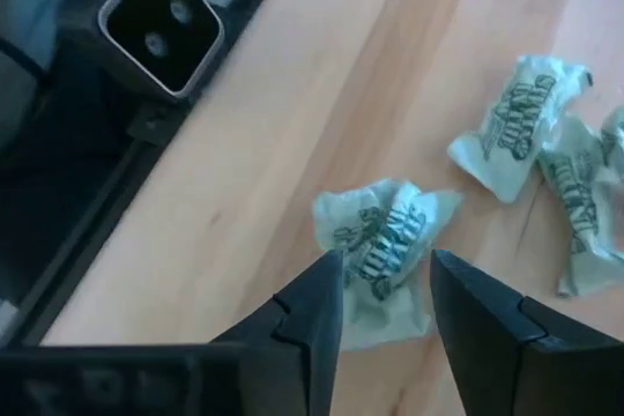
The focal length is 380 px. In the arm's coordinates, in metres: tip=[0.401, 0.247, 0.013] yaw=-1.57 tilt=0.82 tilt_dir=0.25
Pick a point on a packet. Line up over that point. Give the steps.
Packet: at (384, 236)
Going straight down, the gripper lands at: (397, 272)
Gap right in the picture ≈ -0.003 m
Gap up in the picture ≈ 0.010 m
Picture right, in the arm's axes = (cos(yaw), sin(yaw)) = (cos(-1.57), sin(-1.57)) = (0.001, -1.000)
Picture up, in the arm's axes = (-sin(yaw), cos(yaw)) = (1.000, 0.001)
Move = gap right * picture right + gap up * picture up = -0.003 * (0.001, -1.000) + 0.010 * (1.000, 0.001) = (0.010, 0.003) m
Goal = tip + move = (0.401, 0.247) + (0.010, 0.003) = (0.411, 0.250) m
Length of the move = sqrt(0.010^2 + 0.003^2) = 0.010 m
Lined up before the move (within 0.02 m)? 0.010 < 0.02, so yes
